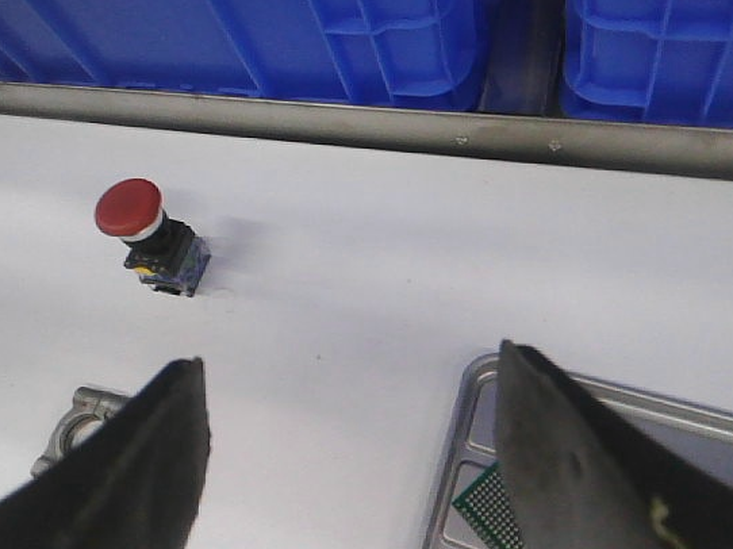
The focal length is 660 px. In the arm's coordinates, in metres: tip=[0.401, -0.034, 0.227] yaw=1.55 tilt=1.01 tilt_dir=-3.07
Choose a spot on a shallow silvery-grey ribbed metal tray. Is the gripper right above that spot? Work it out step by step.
Shallow silvery-grey ribbed metal tray: at (730, 445)
Where the gripper would land: below the image
Error right in the image ≈ 0.137 m
Error up in the image ≈ 0.054 m
Image right, in the arm's axes = (cos(yaw), sin(yaw)) = (cos(1.55), sin(1.55)) = (0.021, 1.000)
Image up, in the arm's axes = (-sin(yaw), cos(yaw)) = (-1.000, 0.021)
Move = error right · image right + error up · image up = 0.137 · (0.021, 1.000) + 0.054 · (-1.000, 0.021) = (-0.051, 0.138) m
Goal = tip + move = (0.401, -0.034) + (-0.051, 0.138) = (0.350, 0.104) m
Distance to move = √((-0.051)² + 0.138²) = 0.147 m
Lined up (within 0.02 m)? 0.147 ≥ 0.02, so no
